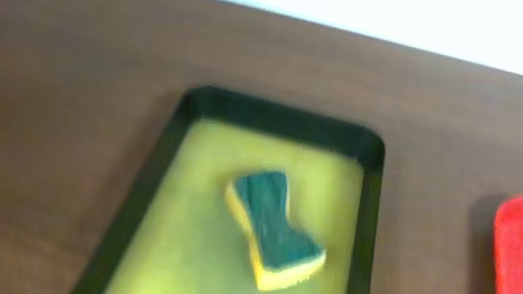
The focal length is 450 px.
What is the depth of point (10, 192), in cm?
37.5
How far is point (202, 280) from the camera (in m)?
0.34
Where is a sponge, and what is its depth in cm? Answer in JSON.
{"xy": [289, 257], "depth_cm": 33.0}
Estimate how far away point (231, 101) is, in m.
0.43
